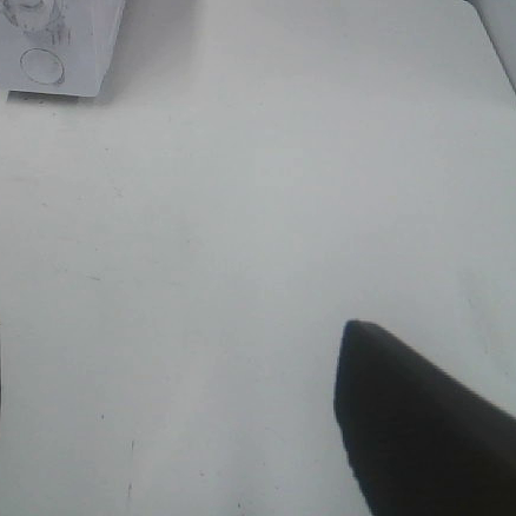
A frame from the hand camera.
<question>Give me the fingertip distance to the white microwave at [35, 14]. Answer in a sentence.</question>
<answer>Measured from the fingertips, the white microwave at [35, 14] is 38.0 cm away.</answer>
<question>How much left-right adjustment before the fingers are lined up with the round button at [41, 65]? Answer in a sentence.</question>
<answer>The lateral shift required before the jaws line up with the round button at [41, 65] is 10.1 cm to the left.</answer>
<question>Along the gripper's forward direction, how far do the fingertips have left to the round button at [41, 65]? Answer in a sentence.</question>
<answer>The gripper's remaining advance to be level with the round button at [41, 65] is 40.9 cm.</answer>
